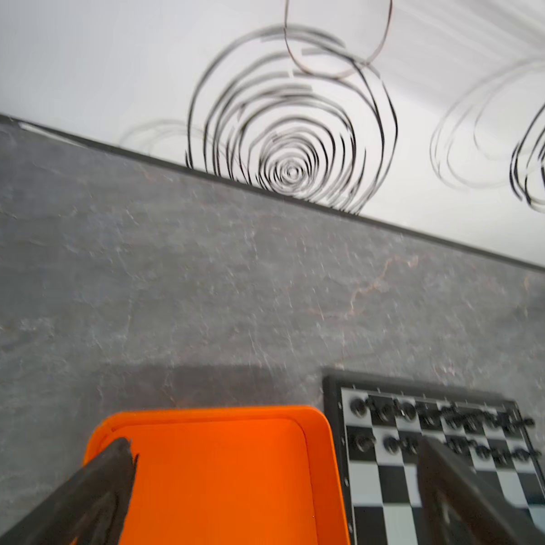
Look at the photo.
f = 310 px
Looking through the camera, the orange tray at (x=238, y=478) is about 26.6 cm away.
Projected onto the approach axis, the distance from the fingertips to the board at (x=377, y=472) comes to 12.4 cm.
The lateral offset of the board from the gripper fingertips is 10.1 cm right.
The lateral offset of the orange tray from the gripper fingertips is 3.1 cm left.
